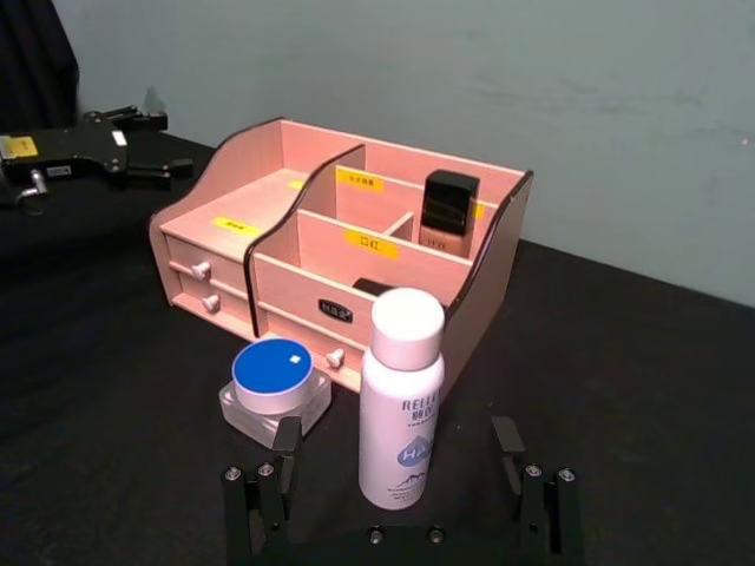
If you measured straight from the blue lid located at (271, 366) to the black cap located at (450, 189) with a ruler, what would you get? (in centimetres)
18.1 cm.
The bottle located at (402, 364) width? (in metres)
0.042 m.
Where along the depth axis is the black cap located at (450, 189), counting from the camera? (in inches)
13.6 in.
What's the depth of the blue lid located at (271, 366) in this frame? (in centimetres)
31.3 cm.
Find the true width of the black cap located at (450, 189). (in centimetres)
3.8 cm.
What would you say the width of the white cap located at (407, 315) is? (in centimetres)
3.3 cm.
